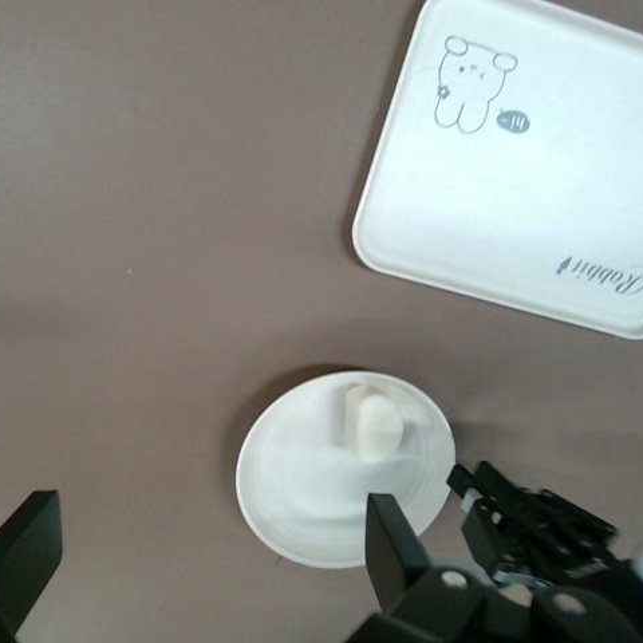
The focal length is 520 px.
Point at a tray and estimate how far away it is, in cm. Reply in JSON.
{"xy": [516, 193], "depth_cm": 42.3}
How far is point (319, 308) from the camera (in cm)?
44.4
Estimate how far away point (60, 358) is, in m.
0.44
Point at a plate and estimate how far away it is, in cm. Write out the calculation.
Position in the image: (302, 485)
Edges: (246, 521), (442, 413)
Span in pixels = √((442 − 246)² + (521 − 413)²) = 224 px
Real span ≈ 20.0 cm
Distance from the camera = focal length × real span ÷ span in pixels = 520 × 20.0 ÷ 224 = 46.4 cm
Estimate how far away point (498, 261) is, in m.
0.44
